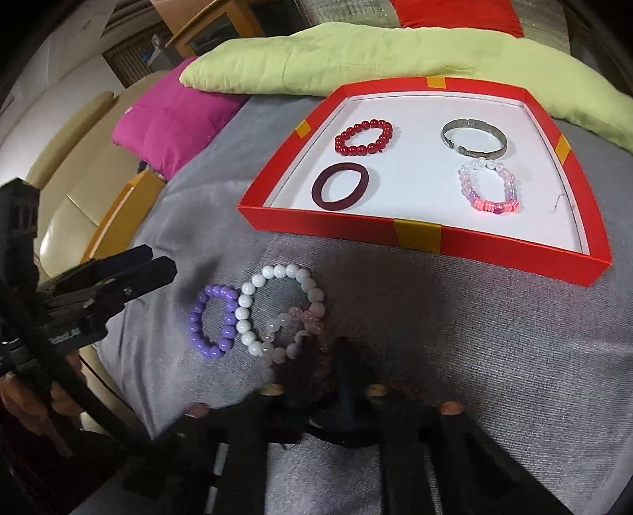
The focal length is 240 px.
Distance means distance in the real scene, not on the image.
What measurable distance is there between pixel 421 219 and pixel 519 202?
0.079 metres

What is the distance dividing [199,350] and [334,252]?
12.2cm

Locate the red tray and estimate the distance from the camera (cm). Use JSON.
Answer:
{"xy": [419, 235], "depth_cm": 12.3}

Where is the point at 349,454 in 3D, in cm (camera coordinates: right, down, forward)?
(1.4, 8.8, 9.9)

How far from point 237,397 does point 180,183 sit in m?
0.389

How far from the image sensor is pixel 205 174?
32.5 cm

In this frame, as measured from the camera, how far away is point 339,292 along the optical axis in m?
0.146

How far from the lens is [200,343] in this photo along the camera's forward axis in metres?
0.162

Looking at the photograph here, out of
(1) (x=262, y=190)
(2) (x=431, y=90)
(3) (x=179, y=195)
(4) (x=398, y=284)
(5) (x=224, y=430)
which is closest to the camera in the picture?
(5) (x=224, y=430)

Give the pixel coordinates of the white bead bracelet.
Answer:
(278,311)

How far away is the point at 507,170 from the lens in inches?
5.30

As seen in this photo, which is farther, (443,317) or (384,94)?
(384,94)

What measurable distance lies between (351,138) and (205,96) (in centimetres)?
40.3

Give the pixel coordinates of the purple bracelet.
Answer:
[213,321]

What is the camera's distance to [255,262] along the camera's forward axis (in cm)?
18.7

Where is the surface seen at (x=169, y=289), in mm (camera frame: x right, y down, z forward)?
(-155, 10, 214)

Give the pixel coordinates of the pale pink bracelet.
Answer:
[294,323]

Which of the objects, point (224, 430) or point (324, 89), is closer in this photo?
point (224, 430)

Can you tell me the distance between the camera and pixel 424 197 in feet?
0.495

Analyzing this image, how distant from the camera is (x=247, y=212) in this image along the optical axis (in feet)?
0.589

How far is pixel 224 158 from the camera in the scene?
329 millimetres
